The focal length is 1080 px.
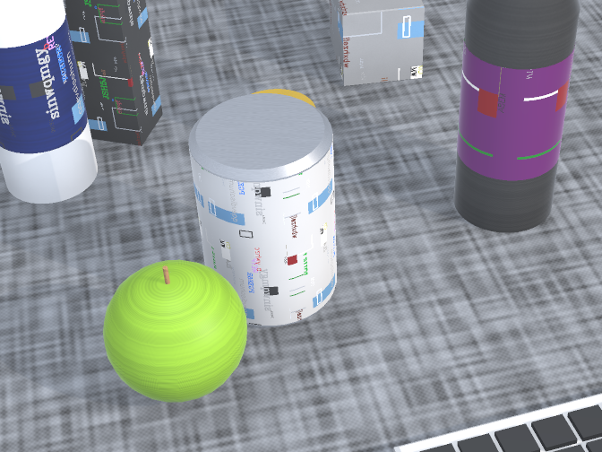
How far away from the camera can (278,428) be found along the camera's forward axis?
1.787 feet

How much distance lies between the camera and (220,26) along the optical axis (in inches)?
33.28

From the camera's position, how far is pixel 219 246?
1.857ft

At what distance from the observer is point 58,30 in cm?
62.7

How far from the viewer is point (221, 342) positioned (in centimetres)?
52.6

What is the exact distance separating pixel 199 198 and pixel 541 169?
7.93 inches

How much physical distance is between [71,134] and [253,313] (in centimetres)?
17.5

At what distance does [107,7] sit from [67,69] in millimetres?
49

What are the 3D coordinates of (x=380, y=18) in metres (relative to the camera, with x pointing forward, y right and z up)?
(0.741, 0.054, 0.142)

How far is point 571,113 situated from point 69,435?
1.316 feet

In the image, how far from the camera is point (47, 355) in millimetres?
589

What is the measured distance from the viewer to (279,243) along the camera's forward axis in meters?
0.553

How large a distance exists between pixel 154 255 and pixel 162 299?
0.126 meters

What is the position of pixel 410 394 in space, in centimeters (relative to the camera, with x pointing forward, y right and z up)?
(55.8, 5.7, -8.7)

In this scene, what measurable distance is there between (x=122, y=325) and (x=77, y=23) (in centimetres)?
23.8

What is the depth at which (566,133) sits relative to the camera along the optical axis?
72.1cm

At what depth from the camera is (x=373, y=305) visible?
0.608 meters

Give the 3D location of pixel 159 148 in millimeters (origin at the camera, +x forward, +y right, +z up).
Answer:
(728, -95, 52)
